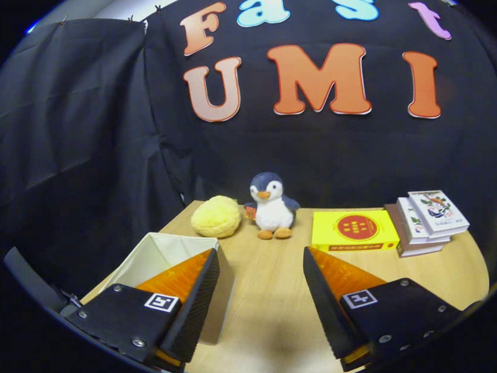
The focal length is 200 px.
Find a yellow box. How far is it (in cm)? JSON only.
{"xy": [355, 230], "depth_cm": 52.1}
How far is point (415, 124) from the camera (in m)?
0.54
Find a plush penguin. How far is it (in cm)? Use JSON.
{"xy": [272, 206], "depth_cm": 59.7}
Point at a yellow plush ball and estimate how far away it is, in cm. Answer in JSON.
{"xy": [216, 217], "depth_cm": 59.2}
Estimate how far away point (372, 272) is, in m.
0.38
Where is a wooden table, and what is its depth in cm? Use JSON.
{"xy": [265, 283], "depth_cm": 42.2}
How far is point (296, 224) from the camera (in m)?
0.65
